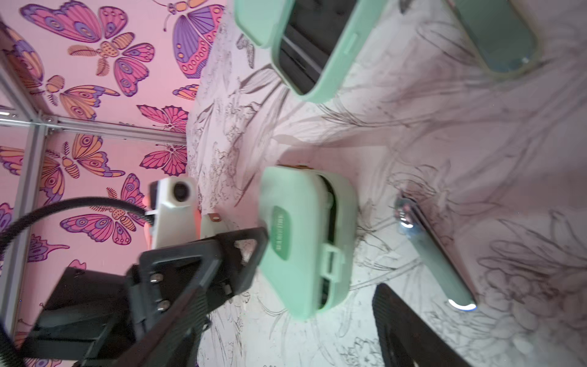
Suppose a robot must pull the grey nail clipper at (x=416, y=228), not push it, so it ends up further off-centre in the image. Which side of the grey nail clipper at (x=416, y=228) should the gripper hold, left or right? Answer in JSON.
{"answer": "right"}
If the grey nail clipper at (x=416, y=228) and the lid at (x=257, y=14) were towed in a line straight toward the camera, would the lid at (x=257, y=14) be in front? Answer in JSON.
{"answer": "no"}
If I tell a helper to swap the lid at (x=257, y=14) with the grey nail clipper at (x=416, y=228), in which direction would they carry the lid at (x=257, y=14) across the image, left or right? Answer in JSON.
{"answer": "right"}
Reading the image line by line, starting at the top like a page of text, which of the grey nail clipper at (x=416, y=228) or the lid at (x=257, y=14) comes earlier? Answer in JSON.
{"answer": "the lid"}
